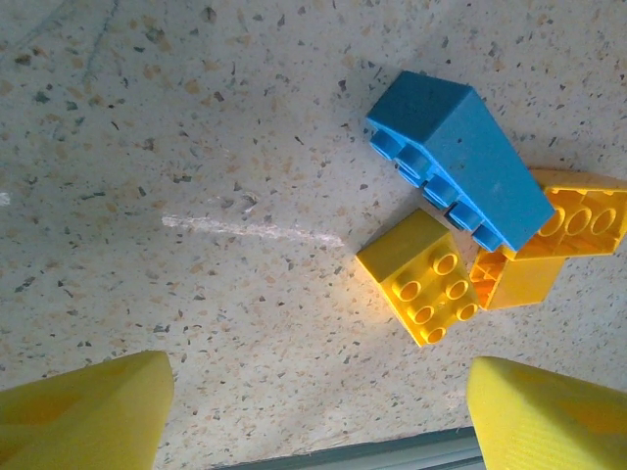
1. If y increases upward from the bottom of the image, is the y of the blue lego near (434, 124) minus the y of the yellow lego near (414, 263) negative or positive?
positive
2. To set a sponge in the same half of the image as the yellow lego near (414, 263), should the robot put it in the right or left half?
right
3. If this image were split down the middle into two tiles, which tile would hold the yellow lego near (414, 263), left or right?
right
